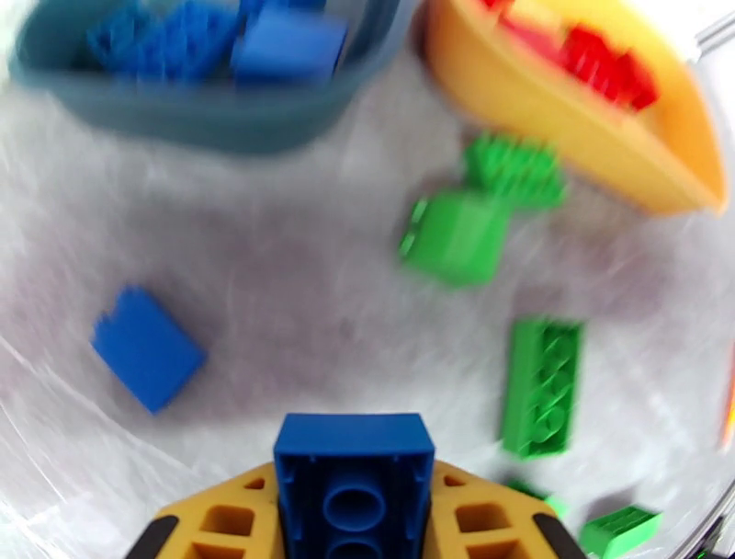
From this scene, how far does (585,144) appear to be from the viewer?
0.510 feet

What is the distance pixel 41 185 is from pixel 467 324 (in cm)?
21.6

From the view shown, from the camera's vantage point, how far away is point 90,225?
0.136m

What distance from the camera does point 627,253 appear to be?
0.200m

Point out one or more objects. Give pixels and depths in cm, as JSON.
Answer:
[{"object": "grey marbled tabletop", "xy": [276, 276], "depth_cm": 15.3}, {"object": "small blue studded plastic brick", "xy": [355, 469], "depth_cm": 6.6}, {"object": "dark teal-blue rounded plastic tub", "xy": [212, 115], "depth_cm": 9.4}, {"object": "yellow rounded plastic tub", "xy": [571, 152], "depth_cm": 17.1}]

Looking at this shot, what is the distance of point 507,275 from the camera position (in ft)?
0.577

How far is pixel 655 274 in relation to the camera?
20.7cm

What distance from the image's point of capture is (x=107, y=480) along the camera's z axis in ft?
0.413

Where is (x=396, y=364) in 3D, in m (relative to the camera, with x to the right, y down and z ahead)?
(0.017, 0.031, 0.159)

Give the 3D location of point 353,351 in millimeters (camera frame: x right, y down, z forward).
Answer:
(-1, 25, 156)

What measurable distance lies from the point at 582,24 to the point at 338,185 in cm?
24.7

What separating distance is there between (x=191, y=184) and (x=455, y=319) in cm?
12.9

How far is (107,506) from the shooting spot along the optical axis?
124mm

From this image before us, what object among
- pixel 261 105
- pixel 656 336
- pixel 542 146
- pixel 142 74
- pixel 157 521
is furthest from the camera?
pixel 656 336

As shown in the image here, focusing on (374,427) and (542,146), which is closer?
(374,427)

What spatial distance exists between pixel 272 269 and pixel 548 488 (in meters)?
0.184

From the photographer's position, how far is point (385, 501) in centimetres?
6.7

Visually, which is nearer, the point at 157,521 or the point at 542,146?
the point at 157,521
